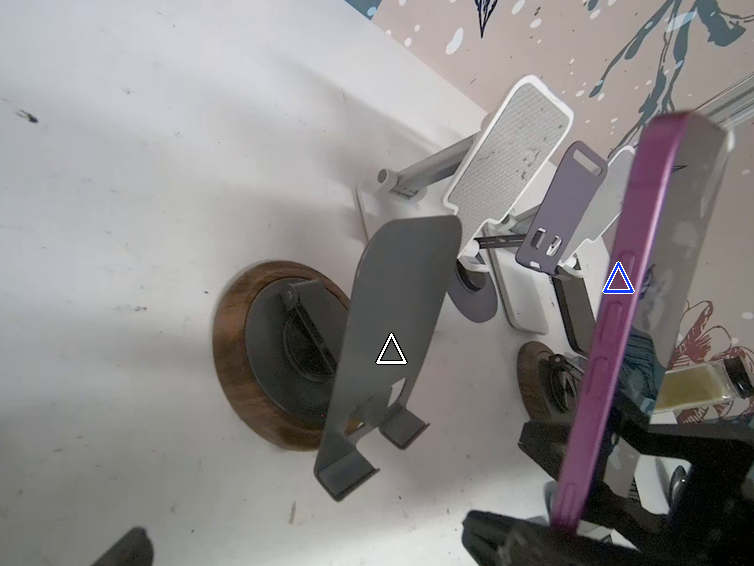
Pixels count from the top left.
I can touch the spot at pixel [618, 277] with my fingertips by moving 7.7 centimeters right, 5.4 centimeters up and 3.2 centimeters forward.
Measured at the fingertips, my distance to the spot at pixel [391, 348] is 7.7 centimeters.
